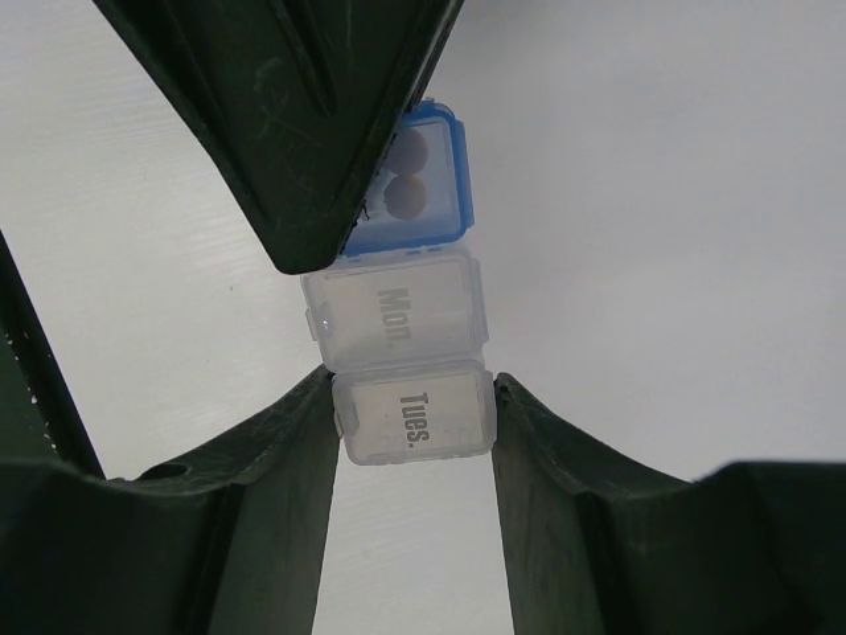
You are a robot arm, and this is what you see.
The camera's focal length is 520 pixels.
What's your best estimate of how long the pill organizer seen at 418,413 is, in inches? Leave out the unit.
1.6

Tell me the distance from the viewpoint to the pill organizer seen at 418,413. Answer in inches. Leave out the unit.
5.1

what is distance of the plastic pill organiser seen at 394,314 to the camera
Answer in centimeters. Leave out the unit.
13.0

